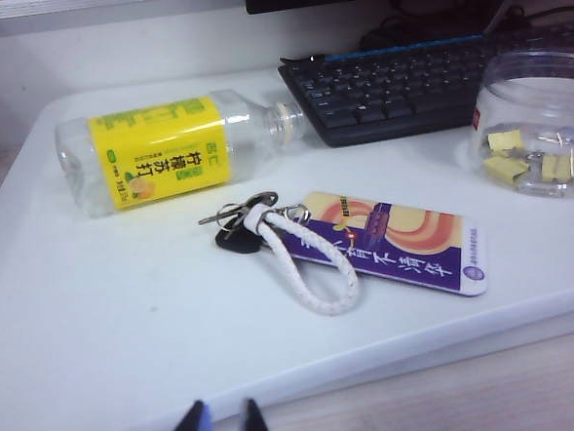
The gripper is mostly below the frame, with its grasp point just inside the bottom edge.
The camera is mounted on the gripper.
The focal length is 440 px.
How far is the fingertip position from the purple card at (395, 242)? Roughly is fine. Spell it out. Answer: Eighteen centimetres
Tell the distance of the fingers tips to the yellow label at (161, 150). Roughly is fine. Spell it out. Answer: Twenty-three centimetres
